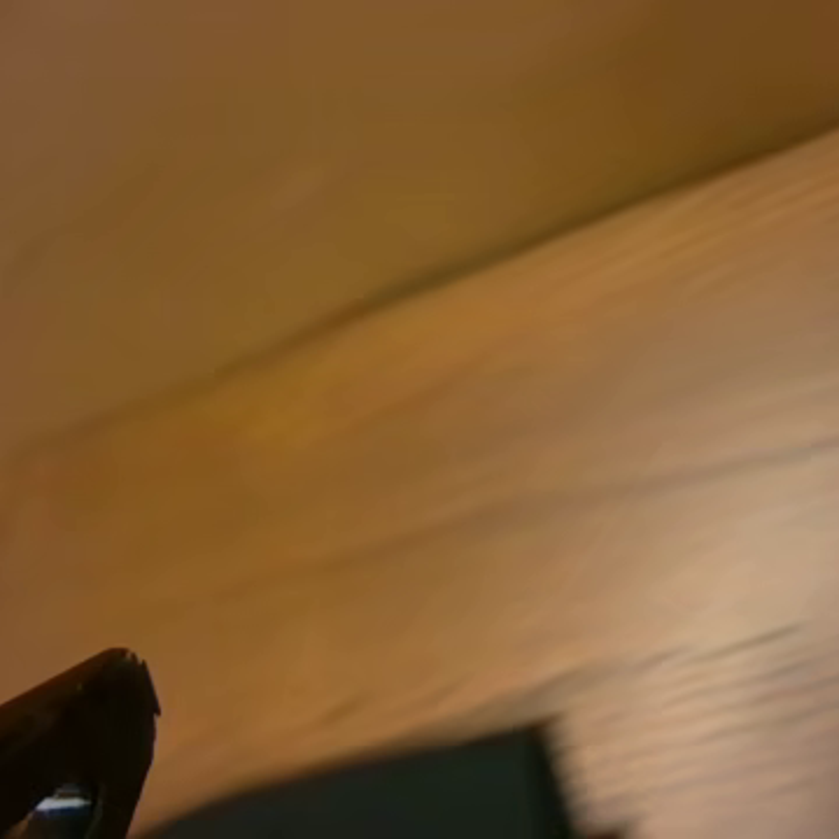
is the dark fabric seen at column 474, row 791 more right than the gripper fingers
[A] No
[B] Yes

A

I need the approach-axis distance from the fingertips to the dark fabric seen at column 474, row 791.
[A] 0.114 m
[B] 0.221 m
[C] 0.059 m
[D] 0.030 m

B

